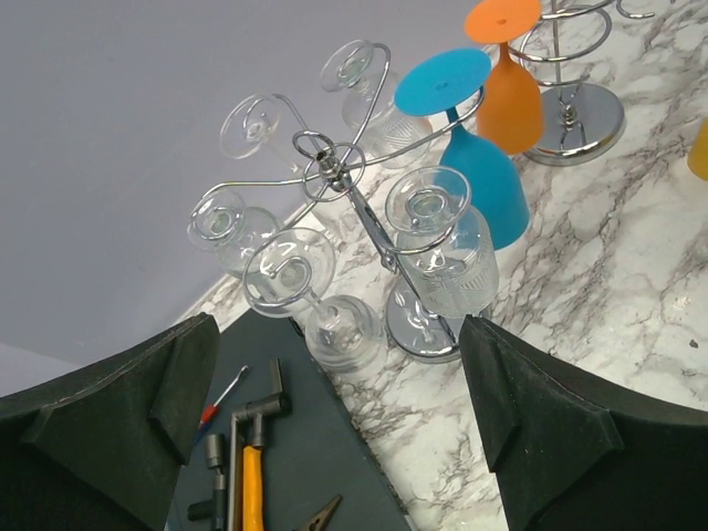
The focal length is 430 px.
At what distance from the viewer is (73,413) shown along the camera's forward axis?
0.251ft

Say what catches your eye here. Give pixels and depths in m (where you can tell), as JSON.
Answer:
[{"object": "dark mat", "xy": [321, 454], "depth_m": 0.542}, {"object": "blue glass", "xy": [476, 177]}]

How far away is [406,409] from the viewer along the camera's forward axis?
568 mm

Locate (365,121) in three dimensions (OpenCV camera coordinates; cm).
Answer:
(0.7, -12.8, 37.1)

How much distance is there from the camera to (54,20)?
472 millimetres

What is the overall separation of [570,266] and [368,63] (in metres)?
0.371

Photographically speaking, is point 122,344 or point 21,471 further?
point 122,344

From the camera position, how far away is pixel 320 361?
0.626 m

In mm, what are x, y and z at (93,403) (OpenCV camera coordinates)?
(-51, 25, 82)

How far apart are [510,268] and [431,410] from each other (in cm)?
22.0

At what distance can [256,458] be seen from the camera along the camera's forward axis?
1.830 ft

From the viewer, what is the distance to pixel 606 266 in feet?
1.786

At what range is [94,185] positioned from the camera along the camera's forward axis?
1.977 ft

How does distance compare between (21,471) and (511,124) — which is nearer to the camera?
(21,471)

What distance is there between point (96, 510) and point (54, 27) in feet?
1.899

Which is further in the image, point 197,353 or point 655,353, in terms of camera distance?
point 655,353

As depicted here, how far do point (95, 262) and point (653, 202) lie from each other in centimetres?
80.6

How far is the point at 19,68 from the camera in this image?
0.481 meters
